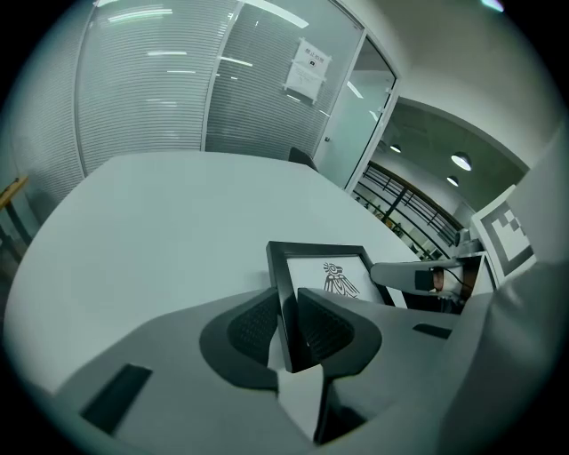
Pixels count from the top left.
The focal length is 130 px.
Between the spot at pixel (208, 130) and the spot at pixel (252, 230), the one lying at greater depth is the spot at pixel (208, 130).
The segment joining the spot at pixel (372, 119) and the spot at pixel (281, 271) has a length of 258.7 cm.
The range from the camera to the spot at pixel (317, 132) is 126.6 cm.
